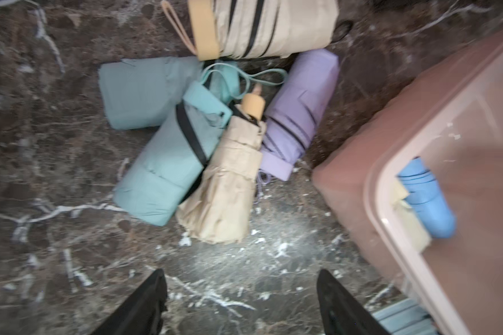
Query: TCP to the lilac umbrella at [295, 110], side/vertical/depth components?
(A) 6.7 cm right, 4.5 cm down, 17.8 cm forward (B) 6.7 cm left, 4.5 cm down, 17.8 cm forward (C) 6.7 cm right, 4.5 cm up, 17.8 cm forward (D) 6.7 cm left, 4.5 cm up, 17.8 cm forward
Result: C
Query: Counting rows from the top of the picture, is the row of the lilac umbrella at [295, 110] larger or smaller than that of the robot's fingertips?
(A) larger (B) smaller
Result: B
